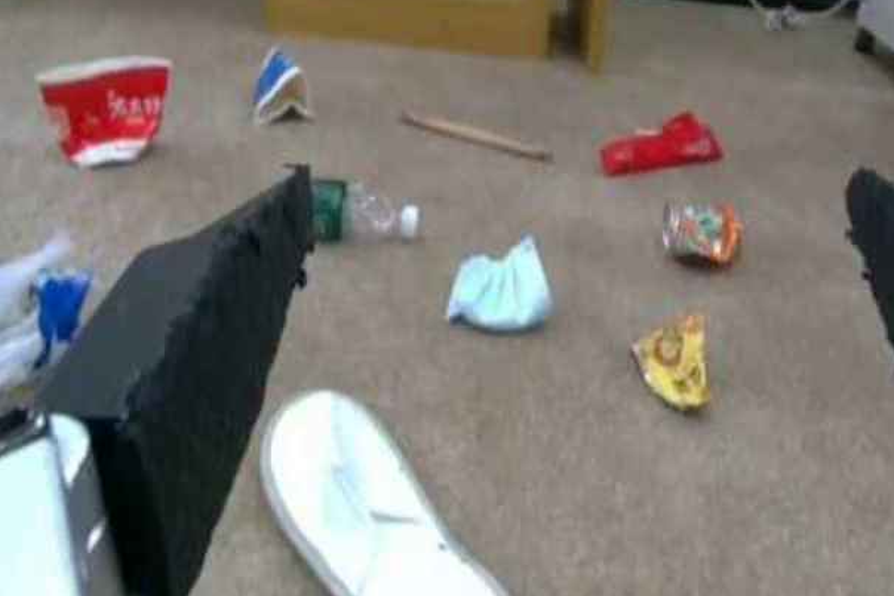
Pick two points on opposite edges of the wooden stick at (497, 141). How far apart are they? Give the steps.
True span ~ 25.4 cm
Opposite edges: (403, 115), (551, 156)
Span in pixels = sqrt((551 - 403)**2 + (156 - 115)**2) = 154 px
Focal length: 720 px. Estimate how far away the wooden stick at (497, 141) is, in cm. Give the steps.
Distance from the camera = focal length * true span / span in pixels = 720 * 25.4 / 154 = 118.8 cm
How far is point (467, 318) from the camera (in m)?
0.78
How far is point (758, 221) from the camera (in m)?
1.07
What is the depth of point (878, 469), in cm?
69.0
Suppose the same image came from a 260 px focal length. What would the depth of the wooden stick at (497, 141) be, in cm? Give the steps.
Distance from the camera = focal length * true span / span in pixels = 260 * 25.4 / 154 = 42.9 cm
